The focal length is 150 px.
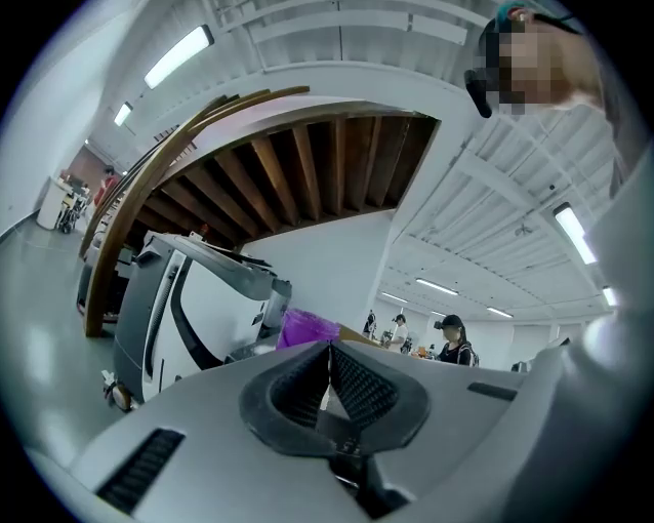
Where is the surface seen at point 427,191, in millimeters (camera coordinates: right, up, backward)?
(1000, 701, -1305)

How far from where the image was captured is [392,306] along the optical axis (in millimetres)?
4402

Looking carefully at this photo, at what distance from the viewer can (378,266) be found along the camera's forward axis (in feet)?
5.804

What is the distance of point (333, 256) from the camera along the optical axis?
1779 millimetres

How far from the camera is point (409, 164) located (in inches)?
51.17

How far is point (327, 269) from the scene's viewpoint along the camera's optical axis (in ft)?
5.725

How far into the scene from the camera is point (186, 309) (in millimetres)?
444

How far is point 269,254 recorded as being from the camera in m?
1.827

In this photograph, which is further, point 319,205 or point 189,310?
point 319,205

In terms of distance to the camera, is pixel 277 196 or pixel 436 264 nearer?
pixel 277 196

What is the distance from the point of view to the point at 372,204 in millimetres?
1878

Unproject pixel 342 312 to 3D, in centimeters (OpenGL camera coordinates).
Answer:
(17.3, -55.5, -163.3)

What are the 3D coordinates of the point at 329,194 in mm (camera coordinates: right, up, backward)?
(27, 708, -1554)

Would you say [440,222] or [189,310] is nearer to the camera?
[189,310]

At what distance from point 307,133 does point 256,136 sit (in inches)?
14.20

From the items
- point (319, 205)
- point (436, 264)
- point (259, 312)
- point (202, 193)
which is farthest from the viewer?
point (436, 264)

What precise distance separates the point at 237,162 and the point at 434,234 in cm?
266.1

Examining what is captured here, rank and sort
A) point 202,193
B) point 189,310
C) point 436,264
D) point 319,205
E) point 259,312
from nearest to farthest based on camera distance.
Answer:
point 189,310 < point 259,312 < point 202,193 < point 319,205 < point 436,264

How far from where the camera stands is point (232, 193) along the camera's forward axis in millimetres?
1229

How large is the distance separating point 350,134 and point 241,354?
143.9 cm

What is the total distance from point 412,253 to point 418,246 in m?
0.412

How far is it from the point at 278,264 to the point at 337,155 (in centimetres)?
130.0

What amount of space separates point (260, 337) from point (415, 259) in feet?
10.302
